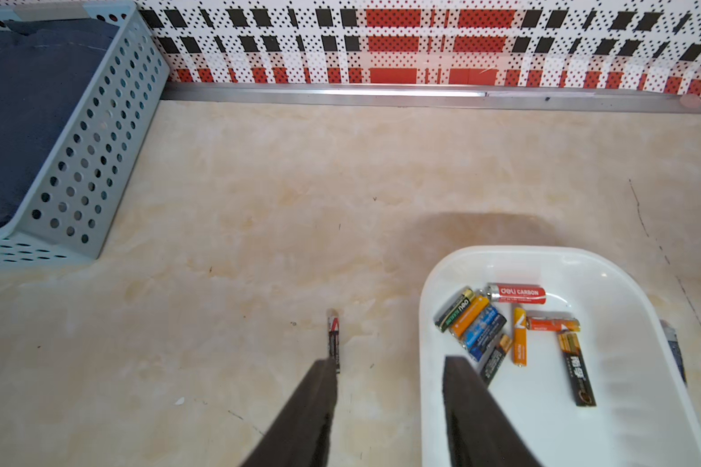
Would the hand remain short of the blue battery at (483, 322) following a 2.2 in forward move along its axis? Return a boolean.
Answer: true
How far forward until the jaws are level with the light-blue basket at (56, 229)?
Answer: 6.4 in
